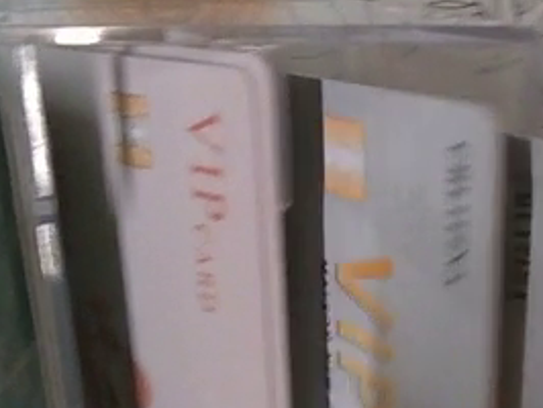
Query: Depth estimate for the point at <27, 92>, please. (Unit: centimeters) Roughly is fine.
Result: 12 centimeters
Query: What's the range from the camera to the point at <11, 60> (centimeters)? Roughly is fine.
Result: 12 centimeters
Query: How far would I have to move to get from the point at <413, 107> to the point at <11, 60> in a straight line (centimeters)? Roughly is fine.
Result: 6 centimeters
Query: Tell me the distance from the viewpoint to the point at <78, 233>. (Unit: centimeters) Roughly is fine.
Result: 14 centimeters
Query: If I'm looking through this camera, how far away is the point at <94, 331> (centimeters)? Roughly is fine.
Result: 15 centimeters
